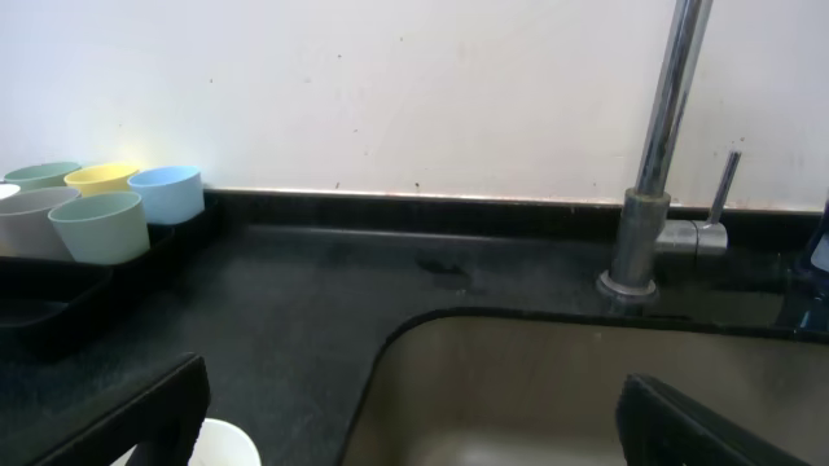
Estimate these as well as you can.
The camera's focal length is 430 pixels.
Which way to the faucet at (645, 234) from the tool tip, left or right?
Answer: right
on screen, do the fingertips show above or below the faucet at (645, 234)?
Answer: below
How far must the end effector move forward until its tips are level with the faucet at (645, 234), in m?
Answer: about 0.255 meters
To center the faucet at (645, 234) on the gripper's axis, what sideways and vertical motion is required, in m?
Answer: right: 0.198 meters; down: 0.098 meters
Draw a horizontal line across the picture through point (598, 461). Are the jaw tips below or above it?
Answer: above
